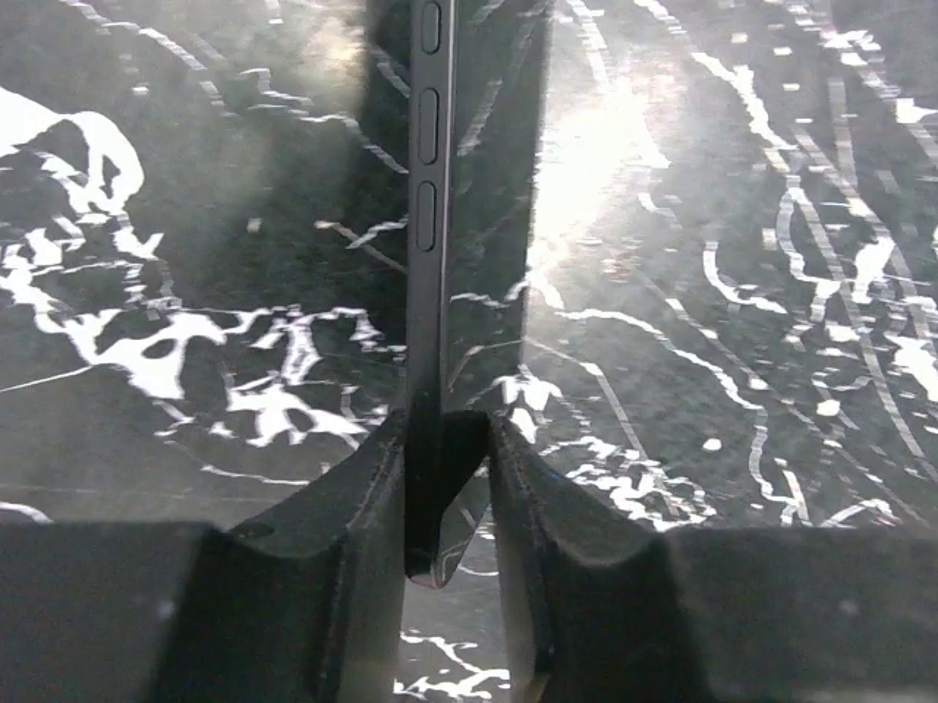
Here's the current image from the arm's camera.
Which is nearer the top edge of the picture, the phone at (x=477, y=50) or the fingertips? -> The phone at (x=477, y=50) is nearer the top of the picture than the fingertips.
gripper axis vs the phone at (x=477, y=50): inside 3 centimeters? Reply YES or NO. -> NO
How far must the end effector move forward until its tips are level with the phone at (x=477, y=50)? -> The phone at (x=477, y=50): 7.1 centimeters.
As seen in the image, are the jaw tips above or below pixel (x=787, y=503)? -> In the image, the jaw tips are above pixel (x=787, y=503).
